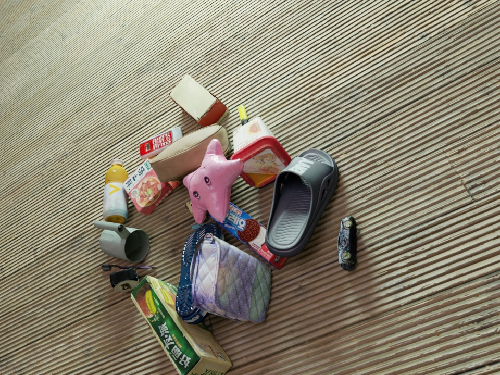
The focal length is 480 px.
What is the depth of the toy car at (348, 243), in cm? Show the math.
Endpoints: (347, 216), (347, 271)
True span ≈ 10.4 cm
Span in the image = 271 - 216 = 55 px
Distance from the camera = focal length * true span / span in the image = 480 * 10.4 / 55 = 90.8 cm
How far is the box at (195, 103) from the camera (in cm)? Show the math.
Endpoints: (178, 83), (221, 120)
True span ≈ 15.3 cm
Span in the image = sqrt((221 - 178)^2 + (120 - 83)^2) = 57 px
Distance from the camera = focal length * true span / span in the image = 480 * 15.3 / 57 = 128.8 cm
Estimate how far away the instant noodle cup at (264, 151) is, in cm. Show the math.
Endpoints: (237, 128), (275, 178)
True span ≈ 14.2 cm
Span in the image = sqrt((275 - 237)^2 + (178 - 128)^2) = 63 px
Distance from the camera = focal length * true span / span in the image = 480 * 14.2 / 63 = 108.2 cm
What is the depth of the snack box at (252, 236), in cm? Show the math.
Endpoints: (227, 214), (287, 260)
True span ≈ 16.4 cm
Span in the image = sqrt((287 - 227)^2 + (260 - 214)^2) = 76 px
Distance from the camera = focal length * true span / span in the image = 480 * 16.4 / 76 = 103.6 cm
